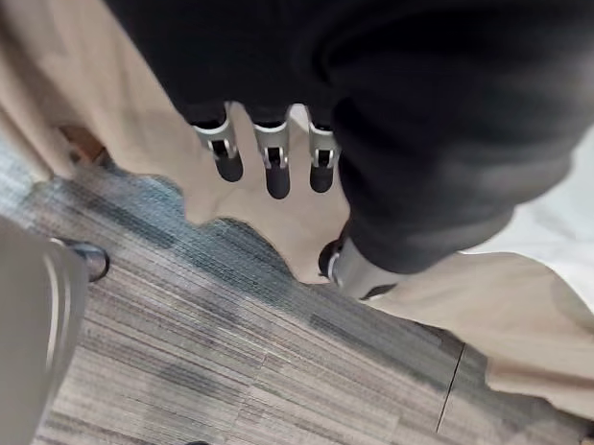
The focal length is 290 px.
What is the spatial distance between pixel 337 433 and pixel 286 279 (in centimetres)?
35.2

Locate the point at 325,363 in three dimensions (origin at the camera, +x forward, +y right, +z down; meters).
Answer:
(0.612, 0.062, 0.304)

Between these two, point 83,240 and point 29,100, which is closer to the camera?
point 29,100

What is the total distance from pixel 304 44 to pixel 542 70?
38 millimetres

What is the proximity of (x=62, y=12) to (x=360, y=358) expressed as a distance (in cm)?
69.7

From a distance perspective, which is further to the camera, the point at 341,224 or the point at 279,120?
the point at 341,224

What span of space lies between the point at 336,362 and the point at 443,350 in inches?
12.66

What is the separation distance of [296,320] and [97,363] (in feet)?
1.12

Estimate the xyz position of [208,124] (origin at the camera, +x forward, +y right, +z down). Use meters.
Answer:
(0.122, -0.037, -0.041)

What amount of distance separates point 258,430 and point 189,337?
0.751 ft

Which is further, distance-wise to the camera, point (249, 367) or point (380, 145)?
point (249, 367)

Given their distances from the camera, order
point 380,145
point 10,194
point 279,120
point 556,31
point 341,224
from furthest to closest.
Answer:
point 10,194 → point 341,224 → point 279,120 → point 380,145 → point 556,31

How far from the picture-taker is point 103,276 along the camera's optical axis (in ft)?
1.59

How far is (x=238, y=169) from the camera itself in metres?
0.16

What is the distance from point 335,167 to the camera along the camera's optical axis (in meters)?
0.17

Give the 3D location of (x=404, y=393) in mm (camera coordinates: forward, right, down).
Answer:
(679, 258, 412)

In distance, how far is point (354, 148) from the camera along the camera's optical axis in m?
0.06

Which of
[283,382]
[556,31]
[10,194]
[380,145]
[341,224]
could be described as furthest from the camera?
[283,382]

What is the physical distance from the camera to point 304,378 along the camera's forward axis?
59.3 cm

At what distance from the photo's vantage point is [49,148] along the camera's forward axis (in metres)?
0.34

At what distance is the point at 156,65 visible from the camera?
68 millimetres

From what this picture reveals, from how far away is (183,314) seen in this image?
520 millimetres

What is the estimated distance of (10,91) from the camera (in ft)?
0.79
